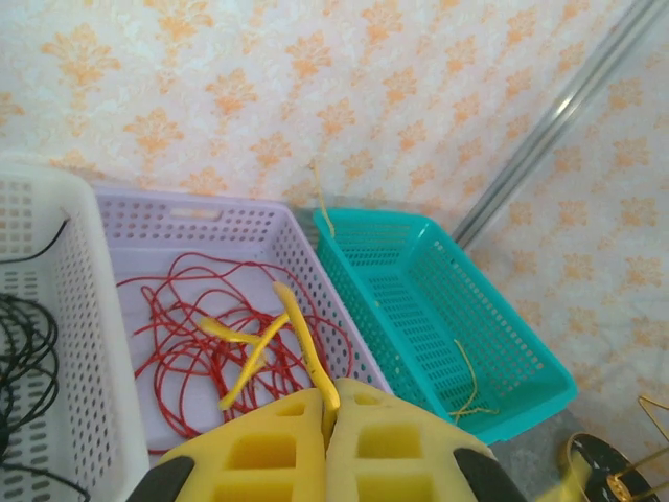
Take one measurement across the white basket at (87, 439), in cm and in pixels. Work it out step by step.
Real span ≈ 28.3 cm
Edge pixels: (66, 173), (78, 483)
Apparent span = √((78 − 66)² + (483 − 173)²) = 310 px
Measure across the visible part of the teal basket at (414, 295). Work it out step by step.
Real span ≈ 35.9 cm
Edge pixels: (331, 210), (523, 431)
Apparent span = √((523 − 331)² + (431 − 210)²) = 293 px
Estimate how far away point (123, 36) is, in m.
0.365
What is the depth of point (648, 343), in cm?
62.6
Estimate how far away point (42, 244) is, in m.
0.433
